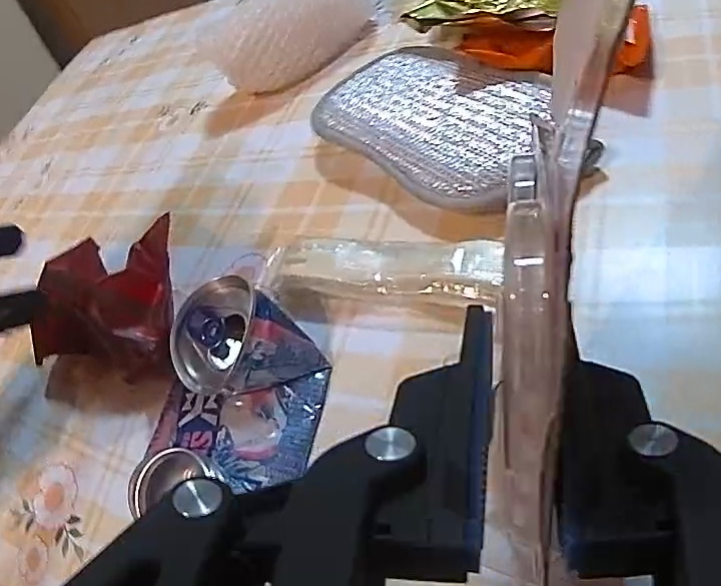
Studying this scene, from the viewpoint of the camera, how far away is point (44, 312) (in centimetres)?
27.8

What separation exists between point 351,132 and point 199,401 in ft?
0.536

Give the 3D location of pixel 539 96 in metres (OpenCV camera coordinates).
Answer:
(0.086, -0.095, 0.280)

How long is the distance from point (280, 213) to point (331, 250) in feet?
0.198

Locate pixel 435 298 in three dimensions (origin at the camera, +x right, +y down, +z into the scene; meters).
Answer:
(0.031, 0.002, 0.257)

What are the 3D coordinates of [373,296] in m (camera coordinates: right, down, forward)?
(0.005, 0.001, 0.275)

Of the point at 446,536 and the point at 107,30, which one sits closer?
the point at 446,536

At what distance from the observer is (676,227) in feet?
0.749

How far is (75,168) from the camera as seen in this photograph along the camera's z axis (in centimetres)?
51.0

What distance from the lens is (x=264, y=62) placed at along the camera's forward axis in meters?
0.407

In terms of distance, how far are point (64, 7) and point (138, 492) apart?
40.32 inches

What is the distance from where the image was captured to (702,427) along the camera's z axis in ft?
0.596

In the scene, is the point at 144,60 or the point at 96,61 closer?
the point at 144,60

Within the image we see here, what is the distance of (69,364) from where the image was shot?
0.348m

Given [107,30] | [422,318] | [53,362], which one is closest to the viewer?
[422,318]

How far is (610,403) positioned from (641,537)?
0.022 m

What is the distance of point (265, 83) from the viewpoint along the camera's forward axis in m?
0.417

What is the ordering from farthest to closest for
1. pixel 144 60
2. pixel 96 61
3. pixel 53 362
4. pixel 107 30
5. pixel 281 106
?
pixel 107 30, pixel 96 61, pixel 144 60, pixel 281 106, pixel 53 362

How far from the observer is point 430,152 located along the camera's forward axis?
29.3 centimetres

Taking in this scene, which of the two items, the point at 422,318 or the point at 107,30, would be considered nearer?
the point at 422,318

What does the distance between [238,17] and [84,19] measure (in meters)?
0.792

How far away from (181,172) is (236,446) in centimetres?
23.2

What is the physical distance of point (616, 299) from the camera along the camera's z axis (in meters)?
0.225
